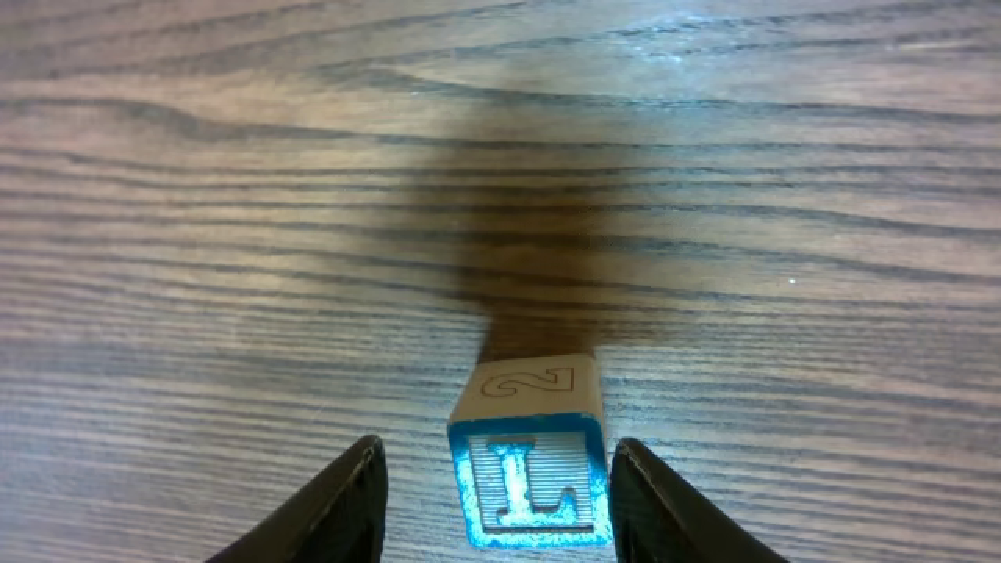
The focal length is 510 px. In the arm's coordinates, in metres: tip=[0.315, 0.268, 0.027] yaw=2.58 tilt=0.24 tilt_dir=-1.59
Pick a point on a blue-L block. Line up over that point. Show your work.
Blue-L block: at (526, 466)
Where the gripper would land: (496, 459)
Error right in the picture ≈ 0.006 m
Error up in the picture ≈ -0.001 m
Picture right, in the arm's axes = (cos(yaw), sin(yaw)) = (cos(2.58), sin(2.58)) = (-0.846, 0.533)
Picture up, in the arm's axes = (-sin(yaw), cos(yaw)) = (-0.533, -0.846)
Move = error right · picture right + error up · picture up = 0.006 · (-0.846, 0.533) + (-0.001) · (-0.533, -0.846) = (-0.005, 0.004) m
Target = tip + move = (0.315, 0.268) + (-0.005, 0.004) = (0.310, 0.272) m
Length of the move = √((-0.005)² + 0.004²) = 0.006 m
Already lined up (within 0.02 m)? 0.006 < 0.02, so yes
